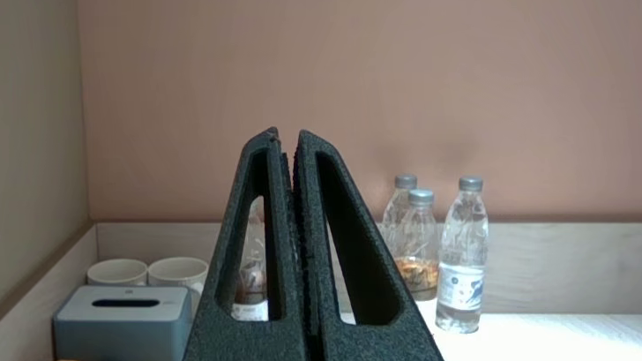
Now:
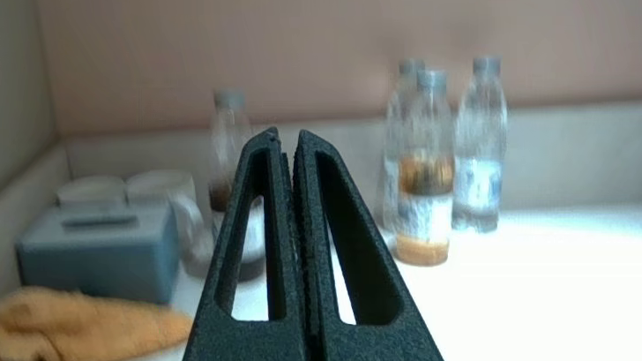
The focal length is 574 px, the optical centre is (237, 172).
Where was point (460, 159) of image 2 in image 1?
[445, 265]
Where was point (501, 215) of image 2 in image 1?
[482, 318]
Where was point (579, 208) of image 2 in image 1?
[555, 314]
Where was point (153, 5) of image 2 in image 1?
[184, 114]
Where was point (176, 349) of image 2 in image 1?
out of view
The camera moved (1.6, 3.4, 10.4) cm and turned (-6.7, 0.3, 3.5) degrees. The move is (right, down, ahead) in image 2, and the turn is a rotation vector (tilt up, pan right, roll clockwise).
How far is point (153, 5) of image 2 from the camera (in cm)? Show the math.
In image 1: (184, 114)
Lens distortion: small
With the camera's turn undone = (184, 114) rotated by (6.7, -0.3, -3.5) degrees = (174, 49)
Disparity in y = 49 - 5 = 44 px
Pixels from centre = 49 - 172 = -123 px
Depth = (focal length * move down - pixels from centre * move ahead) / disparity = (574 * 3.4 - (-123) * 10.4) / 44 = (1951.6 - (-1279.2)) / 44 = 3230.8 / 44 = 73.4 cm
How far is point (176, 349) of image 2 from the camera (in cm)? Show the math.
In image 1: out of view, so can't triangulate
Depth by eye ~ 56.6 cm
